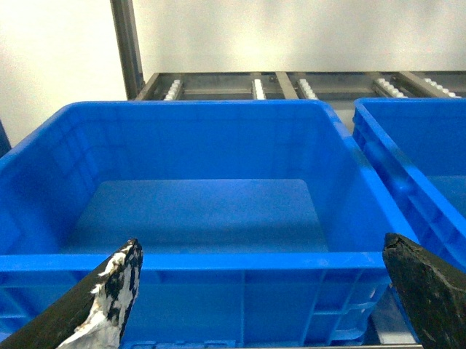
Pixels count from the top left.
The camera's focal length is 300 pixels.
Input: Homework: in the wrist camera image, how far above or below the gripper axis is the blue box near (206, 274)? Measure in centimeters.
Output: Down 10.7 centimetres
Input: Distance from the jaw tips to the blue box near (206, 274) along the approach axis? Measure in centimeters.
Output: ~8.5 centimetres
Input: Which way should the end effector shift to line up with the blue box near (206, 274), left or right?
Output: Left
